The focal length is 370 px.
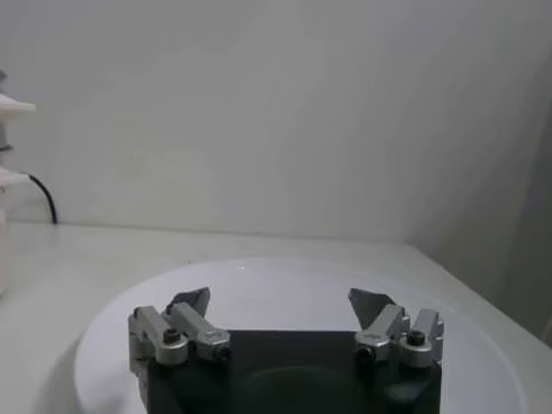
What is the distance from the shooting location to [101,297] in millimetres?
393

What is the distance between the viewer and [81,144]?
0.602 m

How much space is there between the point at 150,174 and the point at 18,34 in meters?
0.303

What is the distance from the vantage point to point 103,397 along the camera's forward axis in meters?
0.224

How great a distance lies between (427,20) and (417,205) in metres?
0.297

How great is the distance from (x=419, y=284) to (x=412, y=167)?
0.224m

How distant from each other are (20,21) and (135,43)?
18.7 centimetres

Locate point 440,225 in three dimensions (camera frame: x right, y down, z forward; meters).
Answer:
(0.292, 0.033, 0.664)

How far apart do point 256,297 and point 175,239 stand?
0.781ft

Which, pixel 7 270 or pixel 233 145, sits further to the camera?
pixel 233 145

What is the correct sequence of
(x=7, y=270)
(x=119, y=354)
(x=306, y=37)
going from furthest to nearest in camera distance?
(x=306, y=37)
(x=7, y=270)
(x=119, y=354)

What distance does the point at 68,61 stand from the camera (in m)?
0.583

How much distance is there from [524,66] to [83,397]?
0.735 metres

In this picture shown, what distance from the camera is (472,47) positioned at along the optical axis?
1.952ft

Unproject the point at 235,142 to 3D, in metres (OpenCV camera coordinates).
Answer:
(-0.068, -0.107, 0.610)

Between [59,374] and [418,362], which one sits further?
[59,374]

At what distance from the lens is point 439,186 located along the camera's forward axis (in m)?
0.647

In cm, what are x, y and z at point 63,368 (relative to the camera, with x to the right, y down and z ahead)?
(-16.5, 12.5, 27.8)

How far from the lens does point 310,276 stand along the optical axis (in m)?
0.441

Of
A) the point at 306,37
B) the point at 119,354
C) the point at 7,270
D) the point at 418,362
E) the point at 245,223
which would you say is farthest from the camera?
the point at 245,223

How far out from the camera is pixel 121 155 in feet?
1.994

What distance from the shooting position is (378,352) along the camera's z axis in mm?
145

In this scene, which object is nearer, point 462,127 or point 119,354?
point 119,354
